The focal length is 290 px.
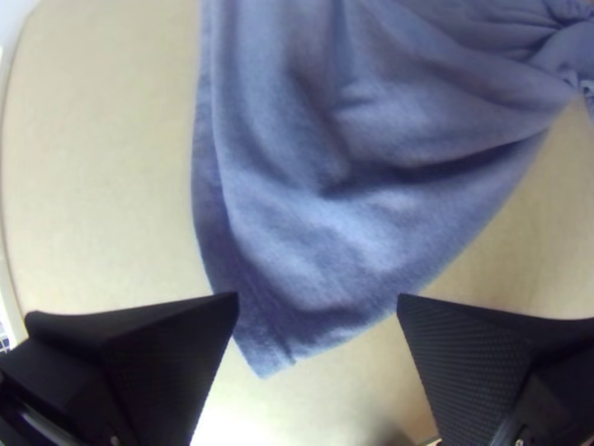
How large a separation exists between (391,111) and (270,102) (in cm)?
6.8

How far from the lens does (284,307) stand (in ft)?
0.495

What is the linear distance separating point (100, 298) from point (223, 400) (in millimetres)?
108

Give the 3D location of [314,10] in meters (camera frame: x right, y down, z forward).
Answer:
(0.009, -0.144, 0.153)

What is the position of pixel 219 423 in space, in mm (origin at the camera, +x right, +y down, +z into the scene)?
(-55, 134, 152)

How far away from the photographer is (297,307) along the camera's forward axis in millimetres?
151

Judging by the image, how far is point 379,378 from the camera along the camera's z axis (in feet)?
0.494

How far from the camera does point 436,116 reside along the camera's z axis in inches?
5.64

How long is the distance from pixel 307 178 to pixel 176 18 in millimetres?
172

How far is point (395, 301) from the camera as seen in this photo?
0.495ft

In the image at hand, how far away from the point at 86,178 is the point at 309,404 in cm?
21.5

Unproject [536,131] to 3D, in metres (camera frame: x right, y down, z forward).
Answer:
(0.177, -0.070, 0.148)

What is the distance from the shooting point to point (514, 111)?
147 mm

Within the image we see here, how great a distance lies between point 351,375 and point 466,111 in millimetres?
178

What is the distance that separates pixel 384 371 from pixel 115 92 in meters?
0.266

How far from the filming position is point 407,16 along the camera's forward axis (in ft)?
0.487

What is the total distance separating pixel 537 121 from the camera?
14.7 centimetres

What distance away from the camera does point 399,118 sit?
0.476 ft
